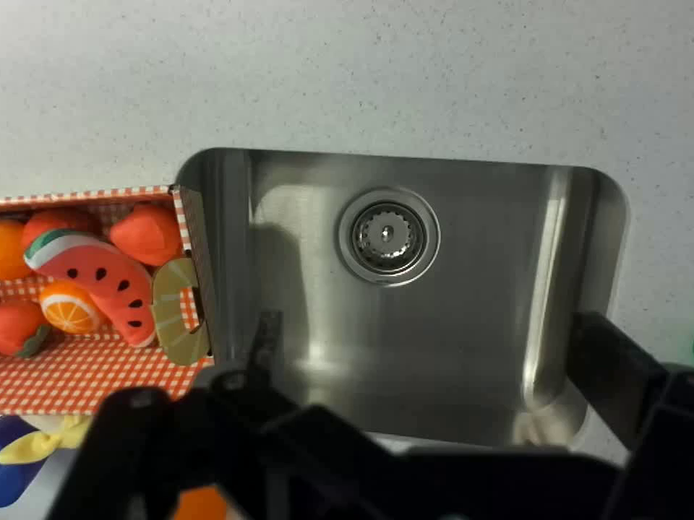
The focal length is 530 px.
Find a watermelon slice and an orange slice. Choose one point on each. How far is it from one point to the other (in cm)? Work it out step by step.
Watermelon slice: pixel (66, 255), depth ≈ 40.5 cm
Orange slice: pixel (73, 313), depth ≈ 46.7 cm
Difference across the image ≈ 5.6 cm
Depth difference = 46.7 - 40.5 = 6.2 cm
Straight-line distance = √(difference across the image² + depth difference²) = √(5.6² + 6.2²) = 8.4 cm
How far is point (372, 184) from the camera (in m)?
0.602
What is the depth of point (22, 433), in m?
0.509
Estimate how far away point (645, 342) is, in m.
0.448
